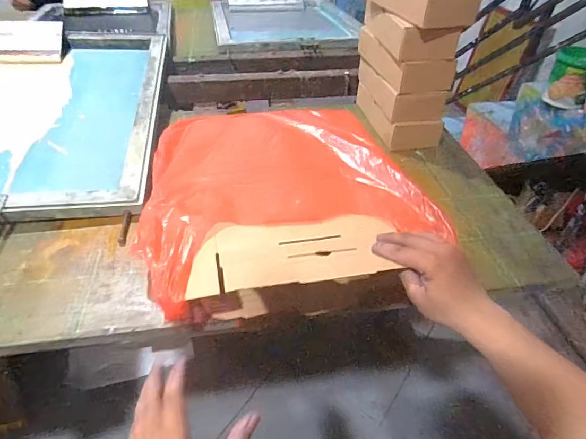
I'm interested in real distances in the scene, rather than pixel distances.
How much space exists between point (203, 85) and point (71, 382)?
1115mm

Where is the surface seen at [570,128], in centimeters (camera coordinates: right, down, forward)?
(98.9, -32.4, 142.9)

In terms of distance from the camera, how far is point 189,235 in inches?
19.47

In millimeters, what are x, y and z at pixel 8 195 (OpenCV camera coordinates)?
(-450, -37, 635)

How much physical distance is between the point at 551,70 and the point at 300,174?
134.2 cm

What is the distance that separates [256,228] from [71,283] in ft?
0.878

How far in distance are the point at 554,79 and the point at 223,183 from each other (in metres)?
1.442

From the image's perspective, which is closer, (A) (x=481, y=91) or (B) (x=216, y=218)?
(B) (x=216, y=218)

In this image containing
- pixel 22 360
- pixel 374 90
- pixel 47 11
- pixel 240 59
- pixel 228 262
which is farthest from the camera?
pixel 47 11

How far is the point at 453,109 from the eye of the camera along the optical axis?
7.956ft

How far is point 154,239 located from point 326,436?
1.033 m

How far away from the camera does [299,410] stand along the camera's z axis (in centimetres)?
129.4

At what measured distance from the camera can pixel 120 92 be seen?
893 millimetres

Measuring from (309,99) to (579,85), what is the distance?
1.006m

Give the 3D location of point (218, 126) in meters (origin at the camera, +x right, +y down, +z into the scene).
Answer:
(-0.133, -0.168, 0.723)

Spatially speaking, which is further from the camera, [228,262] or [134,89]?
[134,89]

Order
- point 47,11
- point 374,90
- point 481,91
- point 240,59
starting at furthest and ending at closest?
point 481,91 → point 47,11 → point 240,59 → point 374,90

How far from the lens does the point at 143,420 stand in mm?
315

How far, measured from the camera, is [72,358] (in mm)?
1397

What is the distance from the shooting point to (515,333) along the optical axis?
351mm

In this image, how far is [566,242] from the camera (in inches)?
66.03

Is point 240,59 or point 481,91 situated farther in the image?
point 481,91

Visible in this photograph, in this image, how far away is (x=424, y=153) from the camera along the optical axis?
0.829 meters
